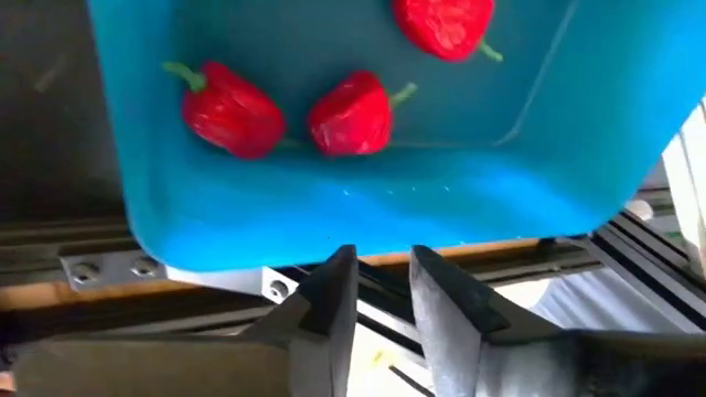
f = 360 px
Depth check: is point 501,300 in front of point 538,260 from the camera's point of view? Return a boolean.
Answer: True
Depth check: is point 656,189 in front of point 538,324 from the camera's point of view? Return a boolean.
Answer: False
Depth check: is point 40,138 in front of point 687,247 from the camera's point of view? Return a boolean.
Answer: True
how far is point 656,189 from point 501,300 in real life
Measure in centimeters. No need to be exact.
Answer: 25
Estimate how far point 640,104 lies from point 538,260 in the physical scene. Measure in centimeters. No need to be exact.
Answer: 13
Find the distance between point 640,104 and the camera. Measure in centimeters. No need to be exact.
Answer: 14
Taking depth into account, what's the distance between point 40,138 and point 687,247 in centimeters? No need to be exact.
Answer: 31
